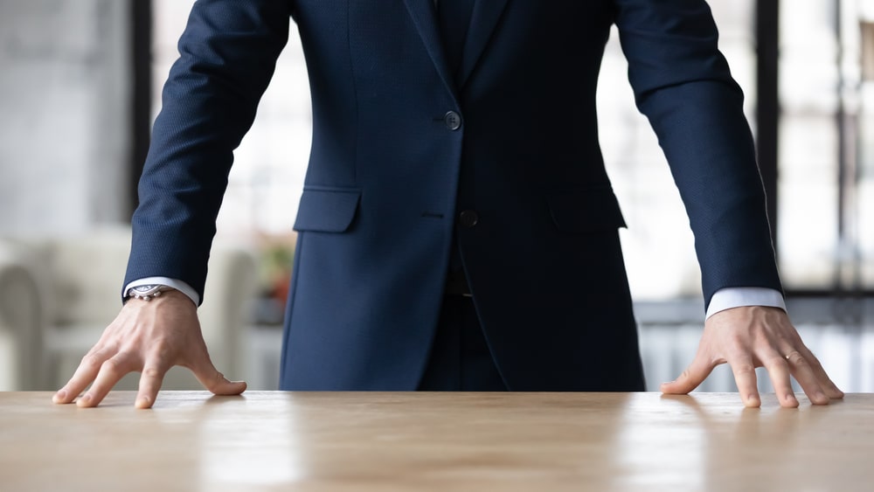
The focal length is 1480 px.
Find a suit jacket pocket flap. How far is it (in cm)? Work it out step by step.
Pixel: (586, 210)
Opposite edges: (549, 207), (621, 212)
Apparent span = √((621 - 549)² + (212 - 207)²) = 72 px
Physical span ≈ 10.4 cm
Depth = focal length × physical span / apparent span = 1480 × 10.4 / 72 = 213.8 cm
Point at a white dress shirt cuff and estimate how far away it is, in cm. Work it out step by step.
Pixel: (745, 299)
Opposite edges: (710, 301), (782, 295)
Apparent span = √((782 - 710)² + (301 - 295)²) = 72 px
Physical span ≈ 8.9 cm
Depth = focal length × physical span / apparent span = 1480 × 8.9 / 72 = 182.9 cm
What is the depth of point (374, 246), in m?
2.115
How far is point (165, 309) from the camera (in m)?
1.768
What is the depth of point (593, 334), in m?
2.154
